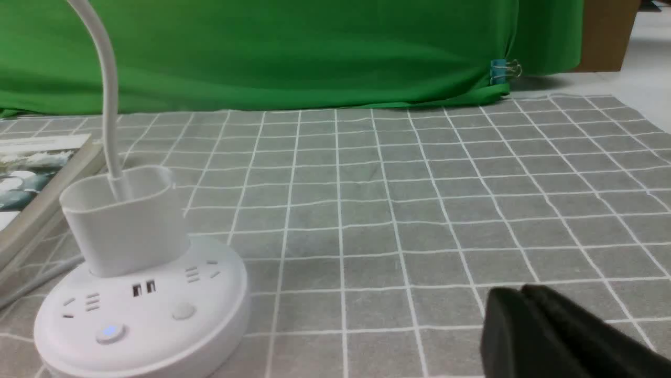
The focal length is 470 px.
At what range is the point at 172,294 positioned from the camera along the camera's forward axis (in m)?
0.314

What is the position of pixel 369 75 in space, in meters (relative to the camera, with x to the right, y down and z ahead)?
(0.032, -0.165, 0.643)

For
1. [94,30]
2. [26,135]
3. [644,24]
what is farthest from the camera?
[644,24]

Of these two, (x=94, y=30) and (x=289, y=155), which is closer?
(x=94, y=30)

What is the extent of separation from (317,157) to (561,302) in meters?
0.447

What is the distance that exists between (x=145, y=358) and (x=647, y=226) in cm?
40.5

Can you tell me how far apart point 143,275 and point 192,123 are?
333 mm

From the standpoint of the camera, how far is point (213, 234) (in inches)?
16.43

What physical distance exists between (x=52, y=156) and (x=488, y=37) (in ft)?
1.704

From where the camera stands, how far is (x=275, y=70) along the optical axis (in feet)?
2.104

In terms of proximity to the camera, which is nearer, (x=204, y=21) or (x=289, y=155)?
(x=289, y=155)

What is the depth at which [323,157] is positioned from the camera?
533 mm

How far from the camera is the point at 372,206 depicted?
17.63 inches

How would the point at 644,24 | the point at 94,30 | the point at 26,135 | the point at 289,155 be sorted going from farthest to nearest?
1. the point at 644,24
2. the point at 26,135
3. the point at 289,155
4. the point at 94,30

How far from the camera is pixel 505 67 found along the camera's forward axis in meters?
0.632

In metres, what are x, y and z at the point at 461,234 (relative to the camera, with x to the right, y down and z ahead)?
(0.100, 0.032, 0.408)

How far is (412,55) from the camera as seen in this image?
2.059 feet

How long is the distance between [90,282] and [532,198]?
378mm

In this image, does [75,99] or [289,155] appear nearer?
[289,155]

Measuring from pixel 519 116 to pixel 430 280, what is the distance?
338 millimetres

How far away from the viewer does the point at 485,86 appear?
25.42 inches

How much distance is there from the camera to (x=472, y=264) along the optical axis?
1.235 feet

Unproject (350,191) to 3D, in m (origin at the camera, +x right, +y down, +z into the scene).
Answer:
(0.005, -0.006, 0.471)
